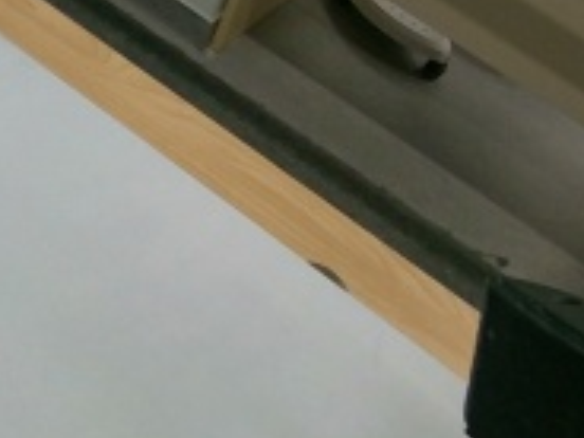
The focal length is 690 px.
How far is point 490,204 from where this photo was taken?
1.710 meters

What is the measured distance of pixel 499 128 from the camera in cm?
194.0

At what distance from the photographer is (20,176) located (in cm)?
42.9

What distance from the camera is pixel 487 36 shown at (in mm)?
1411

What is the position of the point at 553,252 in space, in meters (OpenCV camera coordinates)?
(0.576, 0.081, 1.690)

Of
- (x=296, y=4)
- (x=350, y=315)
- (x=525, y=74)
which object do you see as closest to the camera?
(x=350, y=315)

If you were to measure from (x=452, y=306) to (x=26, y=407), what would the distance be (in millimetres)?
334

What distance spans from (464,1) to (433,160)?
431 millimetres

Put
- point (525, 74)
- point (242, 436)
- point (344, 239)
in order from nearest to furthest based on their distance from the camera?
point (242, 436) → point (344, 239) → point (525, 74)

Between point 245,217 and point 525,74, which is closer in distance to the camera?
point 245,217

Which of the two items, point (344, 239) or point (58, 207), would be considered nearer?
point (58, 207)

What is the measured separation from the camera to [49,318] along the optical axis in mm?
373

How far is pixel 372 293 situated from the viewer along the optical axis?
52.2 centimetres

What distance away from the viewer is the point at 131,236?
0.436 meters

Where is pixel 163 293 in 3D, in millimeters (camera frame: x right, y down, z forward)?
(-80, 46, 418)

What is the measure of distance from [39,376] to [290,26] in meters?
1.631

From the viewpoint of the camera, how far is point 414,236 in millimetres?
1533

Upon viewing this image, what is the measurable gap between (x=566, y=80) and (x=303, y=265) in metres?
1.064

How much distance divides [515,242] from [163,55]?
0.899 m

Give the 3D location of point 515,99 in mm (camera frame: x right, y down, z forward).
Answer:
(596, -321, 2070)

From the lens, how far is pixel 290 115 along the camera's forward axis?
163.0cm

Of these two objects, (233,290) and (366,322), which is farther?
(366,322)

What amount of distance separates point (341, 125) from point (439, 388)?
4.124 ft
